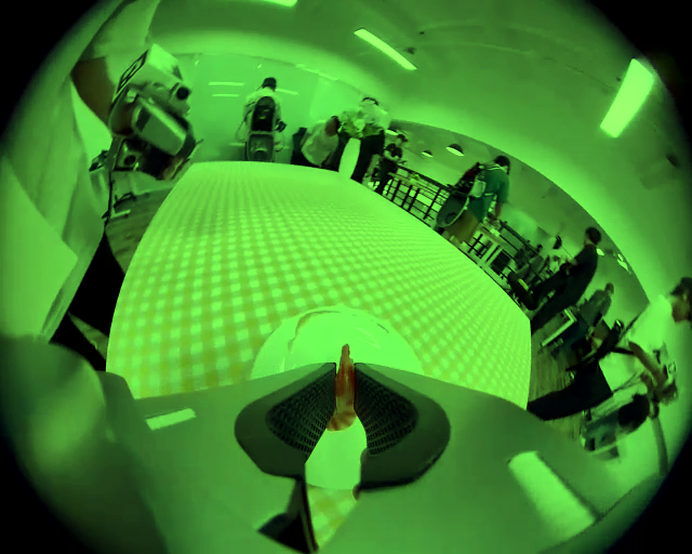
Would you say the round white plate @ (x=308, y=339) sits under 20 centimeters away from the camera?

Yes.

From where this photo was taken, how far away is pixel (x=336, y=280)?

Depth: 24 centimeters.

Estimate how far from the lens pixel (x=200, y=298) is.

The depth is 15 centimeters.

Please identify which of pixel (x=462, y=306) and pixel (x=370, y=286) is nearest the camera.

That would be pixel (x=370, y=286).

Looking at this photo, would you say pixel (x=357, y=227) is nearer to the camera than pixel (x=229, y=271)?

No.

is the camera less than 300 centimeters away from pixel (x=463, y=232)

Yes.

